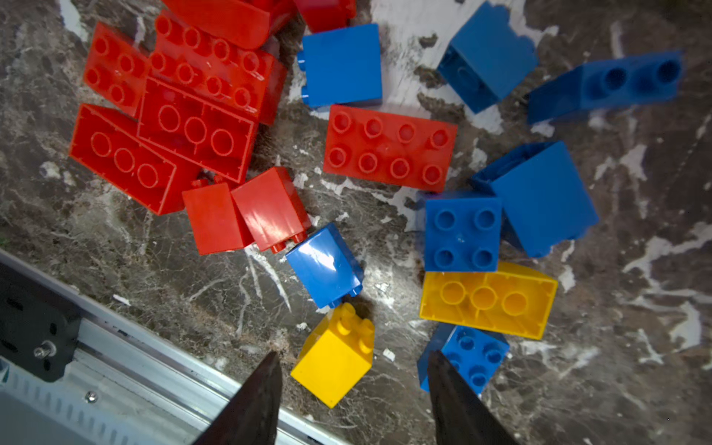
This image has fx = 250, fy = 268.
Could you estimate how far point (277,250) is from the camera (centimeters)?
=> 15.3 cm
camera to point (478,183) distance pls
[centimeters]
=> 12.7 cm
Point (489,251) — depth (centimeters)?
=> 10.9 cm
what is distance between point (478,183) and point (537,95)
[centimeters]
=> 4.8 cm
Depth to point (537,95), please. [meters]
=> 0.123 m
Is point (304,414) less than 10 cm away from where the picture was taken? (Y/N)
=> N
